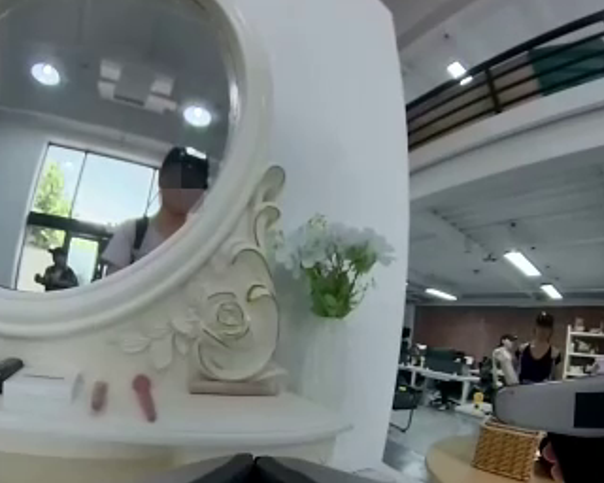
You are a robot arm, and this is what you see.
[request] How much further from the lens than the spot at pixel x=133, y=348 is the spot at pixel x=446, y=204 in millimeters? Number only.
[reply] 2977
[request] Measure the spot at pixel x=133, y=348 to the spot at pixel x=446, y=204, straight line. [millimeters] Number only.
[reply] 3536
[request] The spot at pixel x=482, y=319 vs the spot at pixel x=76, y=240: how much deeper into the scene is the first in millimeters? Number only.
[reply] 4388
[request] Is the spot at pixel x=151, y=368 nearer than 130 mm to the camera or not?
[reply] No.
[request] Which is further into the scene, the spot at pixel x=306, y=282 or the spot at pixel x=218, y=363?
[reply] spot at pixel x=306, y=282
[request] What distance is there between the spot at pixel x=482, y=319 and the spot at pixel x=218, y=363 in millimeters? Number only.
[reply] 5581
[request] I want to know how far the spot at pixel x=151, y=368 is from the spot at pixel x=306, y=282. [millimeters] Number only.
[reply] 240
